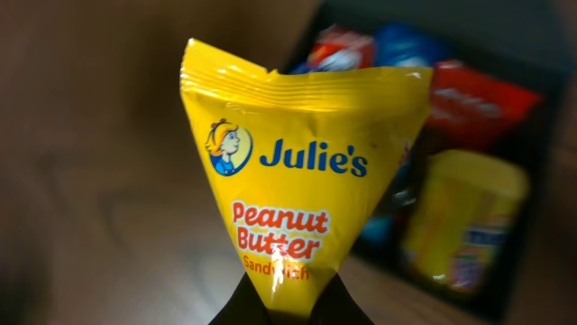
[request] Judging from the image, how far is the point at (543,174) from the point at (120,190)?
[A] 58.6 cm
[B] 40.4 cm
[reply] [B]
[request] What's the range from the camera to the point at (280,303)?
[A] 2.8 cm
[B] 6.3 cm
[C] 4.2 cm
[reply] [B]
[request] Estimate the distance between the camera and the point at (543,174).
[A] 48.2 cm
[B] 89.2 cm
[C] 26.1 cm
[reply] [C]
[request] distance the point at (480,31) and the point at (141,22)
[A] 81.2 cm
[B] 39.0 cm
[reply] [B]
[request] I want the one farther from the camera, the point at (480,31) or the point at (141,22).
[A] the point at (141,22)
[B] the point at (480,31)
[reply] [A]
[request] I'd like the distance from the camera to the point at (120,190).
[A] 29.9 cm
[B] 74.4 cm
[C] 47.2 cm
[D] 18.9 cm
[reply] [A]
